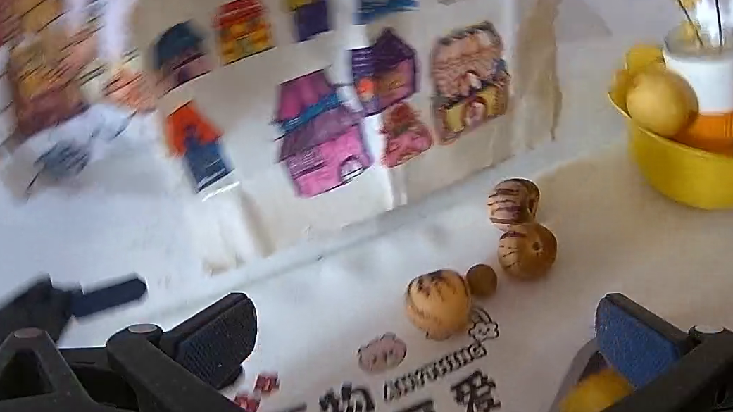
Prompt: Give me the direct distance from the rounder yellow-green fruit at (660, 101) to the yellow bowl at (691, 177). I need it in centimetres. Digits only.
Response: 7.9

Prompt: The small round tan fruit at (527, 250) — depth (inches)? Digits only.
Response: 16.7

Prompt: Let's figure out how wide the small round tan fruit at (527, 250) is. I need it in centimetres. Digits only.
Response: 4.9

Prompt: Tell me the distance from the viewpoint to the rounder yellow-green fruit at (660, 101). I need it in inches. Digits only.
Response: 15.8

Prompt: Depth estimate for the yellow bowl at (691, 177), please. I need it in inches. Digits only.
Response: 16.7

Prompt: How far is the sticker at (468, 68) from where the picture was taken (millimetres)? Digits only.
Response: 454

